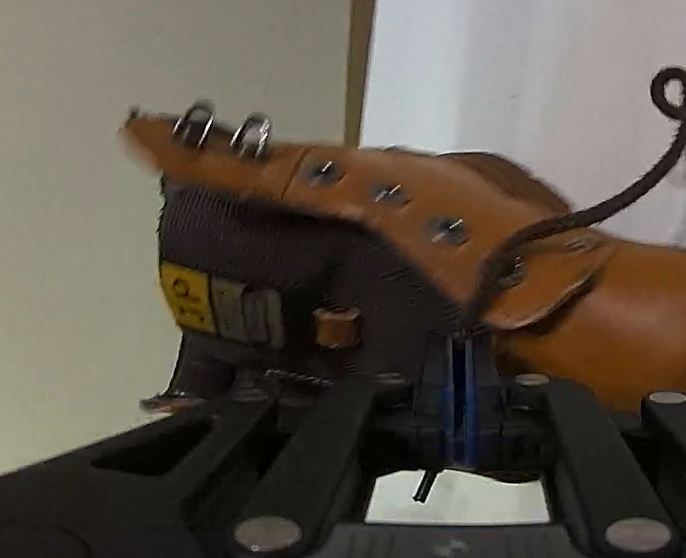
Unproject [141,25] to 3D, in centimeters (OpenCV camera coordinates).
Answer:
(-52.7, -61.3, 145.0)

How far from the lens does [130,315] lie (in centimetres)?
164.0

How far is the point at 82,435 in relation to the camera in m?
1.67

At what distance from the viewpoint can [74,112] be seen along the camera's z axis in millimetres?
1449

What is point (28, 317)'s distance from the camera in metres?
1.53

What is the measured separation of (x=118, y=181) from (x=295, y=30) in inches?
23.97

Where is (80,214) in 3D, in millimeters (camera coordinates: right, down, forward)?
(-678, -144, 1521)

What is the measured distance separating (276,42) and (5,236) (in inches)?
34.43

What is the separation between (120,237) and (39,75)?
0.46 m

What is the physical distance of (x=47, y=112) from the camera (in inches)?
55.91

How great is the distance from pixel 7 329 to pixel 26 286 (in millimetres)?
133

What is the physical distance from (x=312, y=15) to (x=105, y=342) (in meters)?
1.04

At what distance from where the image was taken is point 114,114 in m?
1.49

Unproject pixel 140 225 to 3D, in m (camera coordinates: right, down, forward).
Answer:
(-0.531, -0.125, 1.592)

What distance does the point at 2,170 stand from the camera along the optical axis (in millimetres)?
1411

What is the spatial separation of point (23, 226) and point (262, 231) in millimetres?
1513

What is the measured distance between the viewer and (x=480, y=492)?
329 mm

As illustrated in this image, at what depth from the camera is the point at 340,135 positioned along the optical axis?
1737 millimetres
